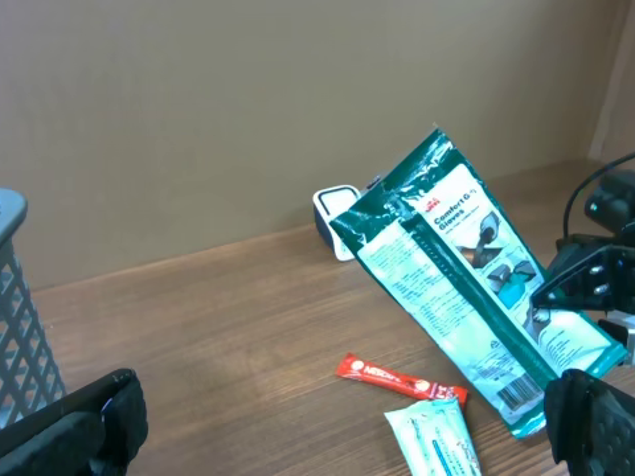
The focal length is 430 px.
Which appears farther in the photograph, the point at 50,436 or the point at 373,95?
the point at 373,95

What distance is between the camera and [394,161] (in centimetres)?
85.6

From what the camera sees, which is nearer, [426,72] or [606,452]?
[606,452]

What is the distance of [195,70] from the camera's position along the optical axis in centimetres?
65.6

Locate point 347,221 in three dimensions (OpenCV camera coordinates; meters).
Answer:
(0.025, -0.013, 0.348)

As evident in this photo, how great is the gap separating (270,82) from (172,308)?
0.39 metres

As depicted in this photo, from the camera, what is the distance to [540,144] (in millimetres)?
972

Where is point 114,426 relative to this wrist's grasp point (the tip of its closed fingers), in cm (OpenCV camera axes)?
(-4.7, 0.3, -0.8)

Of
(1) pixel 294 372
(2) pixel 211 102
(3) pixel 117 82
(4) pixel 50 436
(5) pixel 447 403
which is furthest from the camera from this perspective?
(2) pixel 211 102

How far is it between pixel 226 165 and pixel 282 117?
126 mm

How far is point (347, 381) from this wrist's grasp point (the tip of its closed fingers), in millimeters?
449

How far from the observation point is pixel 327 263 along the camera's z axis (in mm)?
735

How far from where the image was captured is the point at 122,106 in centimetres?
64.8

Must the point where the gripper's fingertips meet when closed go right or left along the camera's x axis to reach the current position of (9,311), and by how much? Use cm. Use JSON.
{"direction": "left", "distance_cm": 24.7}

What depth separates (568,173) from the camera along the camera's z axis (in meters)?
0.96

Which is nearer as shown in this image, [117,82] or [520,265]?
[520,265]

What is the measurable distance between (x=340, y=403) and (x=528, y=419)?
20.2 cm

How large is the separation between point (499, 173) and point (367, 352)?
0.62 metres

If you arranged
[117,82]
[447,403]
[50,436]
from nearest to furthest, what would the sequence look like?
1. [50,436]
2. [447,403]
3. [117,82]

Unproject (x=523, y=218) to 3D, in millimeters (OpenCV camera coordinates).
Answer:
(403, -38, 809)

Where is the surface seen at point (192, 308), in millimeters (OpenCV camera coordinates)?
(-187, 107, 663)

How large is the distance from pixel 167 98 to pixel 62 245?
29.2 centimetres

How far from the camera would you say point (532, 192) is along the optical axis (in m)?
0.90

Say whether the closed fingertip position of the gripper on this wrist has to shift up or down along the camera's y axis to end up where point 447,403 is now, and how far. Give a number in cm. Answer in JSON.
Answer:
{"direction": "down", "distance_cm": 14.3}

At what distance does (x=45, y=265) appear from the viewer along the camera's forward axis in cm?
72.4

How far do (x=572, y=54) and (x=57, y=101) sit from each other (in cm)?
96.7

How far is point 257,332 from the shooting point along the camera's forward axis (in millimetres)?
608
